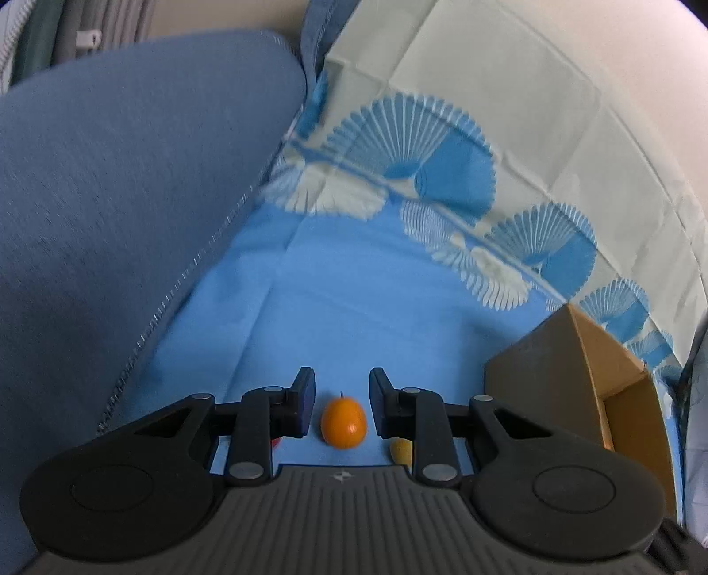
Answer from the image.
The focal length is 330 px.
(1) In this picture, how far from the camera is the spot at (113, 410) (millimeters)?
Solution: 162 mm
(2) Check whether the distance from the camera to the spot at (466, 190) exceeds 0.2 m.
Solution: yes
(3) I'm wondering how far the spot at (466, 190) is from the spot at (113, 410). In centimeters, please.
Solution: 51.6 cm
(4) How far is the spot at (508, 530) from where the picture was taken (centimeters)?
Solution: 4.1 cm
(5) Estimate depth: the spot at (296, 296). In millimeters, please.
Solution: 317 mm
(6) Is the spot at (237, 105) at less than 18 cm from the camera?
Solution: no
